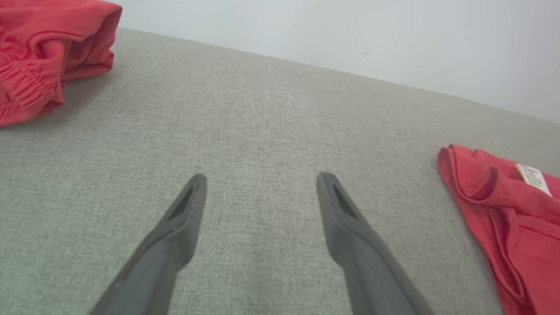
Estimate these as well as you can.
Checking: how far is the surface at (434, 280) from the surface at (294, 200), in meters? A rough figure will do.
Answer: About 0.10 m.
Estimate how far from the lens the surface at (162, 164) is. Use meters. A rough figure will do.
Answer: The camera is 0.19 m from the surface at (162, 164).
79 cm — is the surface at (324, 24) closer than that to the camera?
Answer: Yes
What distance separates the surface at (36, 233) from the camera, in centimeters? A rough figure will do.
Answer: The camera is 13 cm from the surface at (36, 233).
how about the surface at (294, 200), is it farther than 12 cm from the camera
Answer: Yes
